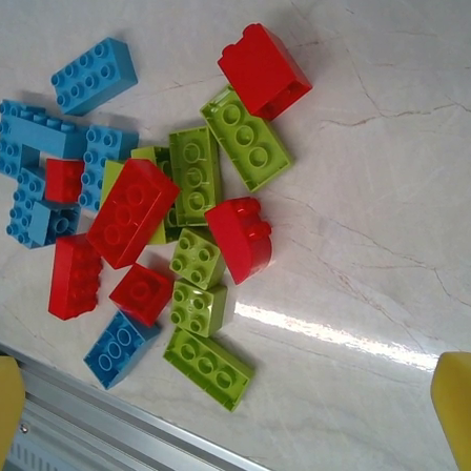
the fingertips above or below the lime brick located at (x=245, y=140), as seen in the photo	below
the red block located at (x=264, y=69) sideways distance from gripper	0.02 m right
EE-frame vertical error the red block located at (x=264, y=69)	0.05 m up
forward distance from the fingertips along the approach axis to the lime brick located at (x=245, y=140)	0.18 m
